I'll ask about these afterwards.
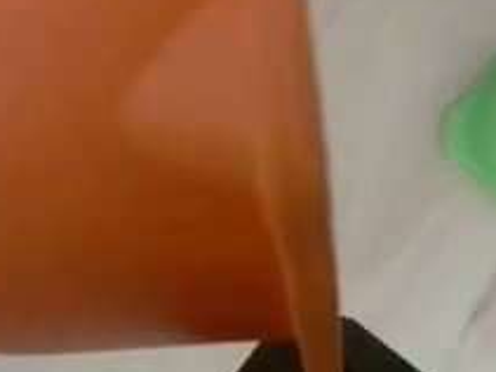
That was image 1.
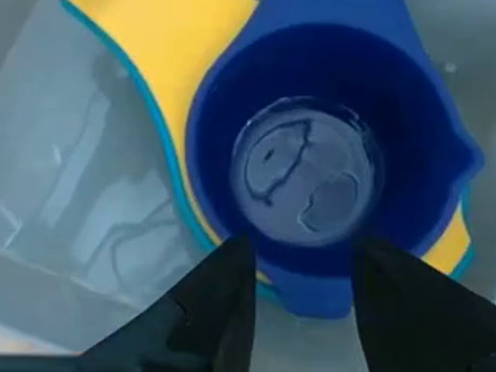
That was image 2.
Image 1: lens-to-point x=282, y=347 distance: 3.7 inches
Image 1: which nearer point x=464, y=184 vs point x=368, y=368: point x=368, y=368
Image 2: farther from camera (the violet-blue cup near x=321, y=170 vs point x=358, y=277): the violet-blue cup near x=321, y=170
